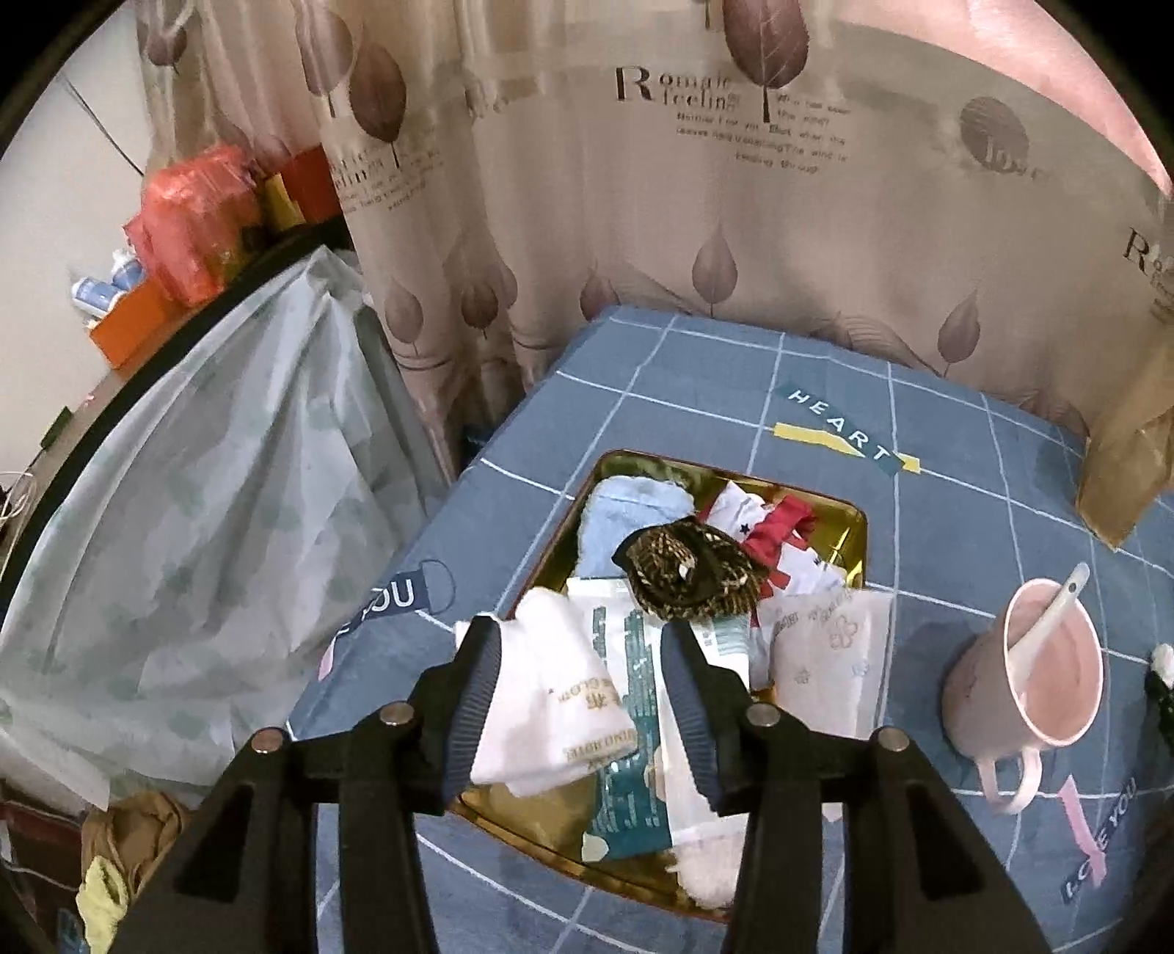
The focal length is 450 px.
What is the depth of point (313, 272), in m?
0.514
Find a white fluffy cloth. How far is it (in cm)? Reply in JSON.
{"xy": [556, 720], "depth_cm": 15.7}
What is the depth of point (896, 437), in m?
0.325
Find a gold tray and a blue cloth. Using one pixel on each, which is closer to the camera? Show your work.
Gold tray: pixel (544, 826), depth ≈ 19.3 cm
Blue cloth: pixel (625, 505), depth ≈ 27.4 cm
Compare the depths: 19.3 < 27.4
Closer: gold tray
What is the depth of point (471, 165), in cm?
43.4
